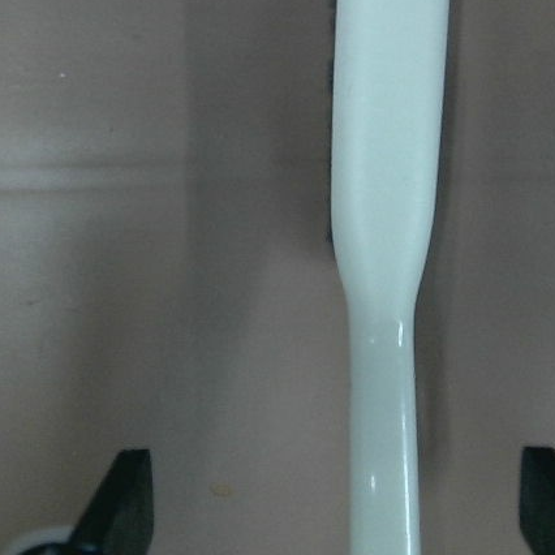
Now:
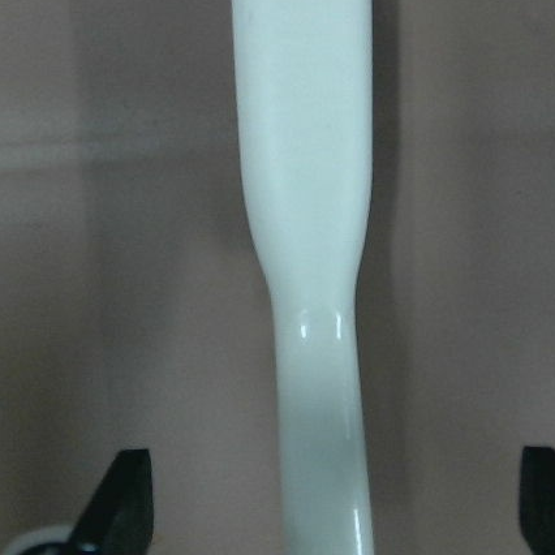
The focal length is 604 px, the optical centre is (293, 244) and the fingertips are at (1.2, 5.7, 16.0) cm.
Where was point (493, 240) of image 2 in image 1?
[522, 262]
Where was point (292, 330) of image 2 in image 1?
[363, 336]
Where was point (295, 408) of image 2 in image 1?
[362, 404]
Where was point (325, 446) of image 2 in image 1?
[385, 438]
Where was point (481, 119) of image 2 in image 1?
[520, 160]
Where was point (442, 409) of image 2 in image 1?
[471, 401]
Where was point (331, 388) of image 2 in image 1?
[392, 388]
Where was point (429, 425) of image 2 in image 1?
[460, 413]
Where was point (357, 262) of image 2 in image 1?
[418, 284]
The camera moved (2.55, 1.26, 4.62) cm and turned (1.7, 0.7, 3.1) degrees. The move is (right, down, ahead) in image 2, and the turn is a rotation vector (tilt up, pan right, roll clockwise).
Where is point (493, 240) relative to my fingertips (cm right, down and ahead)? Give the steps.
Match in image 1: (522, 262)
Lens distortion: small
Corrected for the turn = (522, 262) rotated by (-1.7, -0.7, -3.1) degrees = (515, 268)
Disparity in y = 268 - 240 = 28 px
Pixels from centre = 268 - 244 = 24 px
Depth = (focal length · move down - pixels from centre · move ahead) / disparity = (604 · 1.26 - 24 · 4.62) / 28 = (761.04 - 110.88) / 28 = 650.16 / 28 = 23.2 cm
Right of the camera = (x - centre x) · depth / focal length = (493 - 293) · 23.2 / 604 = 7.7 cm
Down from the camera = (y - centre y) · depth / focal length = (240 - 244) · 23.2 / 604 = -0.2 cm
From the fingertips = (right, down, depth) - fingertips = (7.7, -0.2, 23.2) - (1.2, 5.7, 16.0) = (6.5, -5.9, 7.2) cm
Between the fingers? no
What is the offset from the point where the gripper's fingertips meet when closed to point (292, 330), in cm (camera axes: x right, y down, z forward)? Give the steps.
Match in image 1: (363, 336)
Lens distortion: small
Corrected for the turn = (363, 336) rotated by (-1.7, -0.7, -3.1) degrees = (361, 351)
Disparity in x = 361 - 292 = 69 px
Pixels from centre = 361 - 293 = 68 px
Depth = (focal length · move right - pixels from centre · move ahead) / disparity = (604 · 2.55 - 68 · 4.62) / 69 = (1540.2 - 314.16) / 69 = 1226.04 / 69 = 17.8 cm
Right of the camera = (x - centre x) · depth / focal length = (292 - 293) · 17.8 / 604 = 0.0 cm
Down from the camera = (y - centre y) · depth / focal length = (330 - 244) · 17.8 / 604 = 2.5 cm
From the fingertips = (right, down, depth) - fingertips = (0.0, 2.5, 17.8) - (1.2, 5.7, 16.0) = (-1.2, -3.2, 1.8) cm
Between the fingers? no
